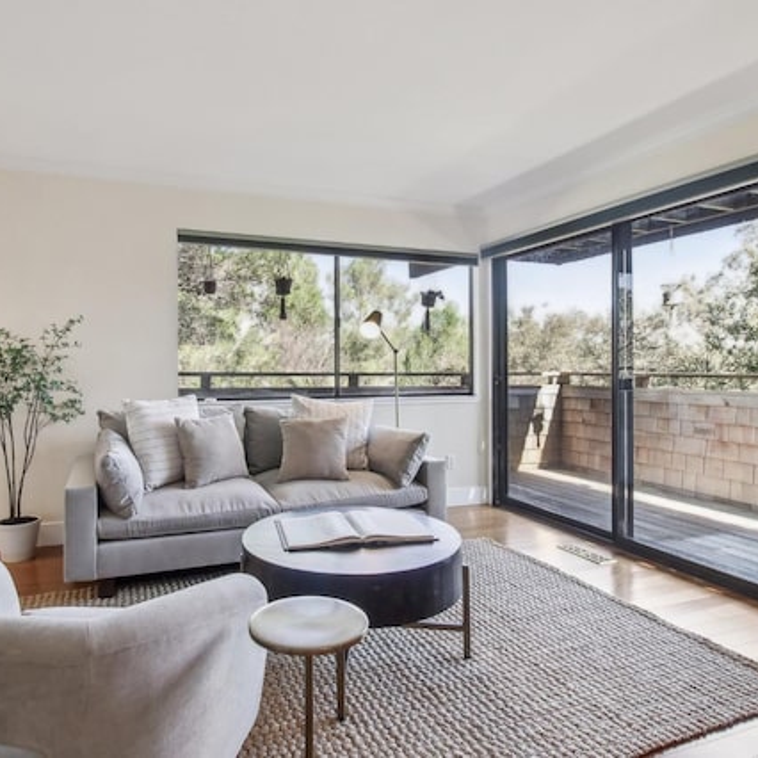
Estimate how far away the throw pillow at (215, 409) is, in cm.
366.4
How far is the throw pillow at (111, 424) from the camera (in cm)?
337.7
